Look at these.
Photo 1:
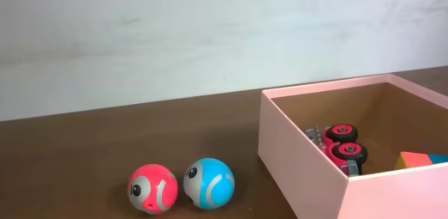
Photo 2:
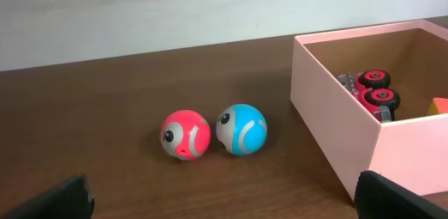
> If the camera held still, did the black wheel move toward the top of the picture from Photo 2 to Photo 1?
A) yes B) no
B)
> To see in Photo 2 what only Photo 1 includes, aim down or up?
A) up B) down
A)
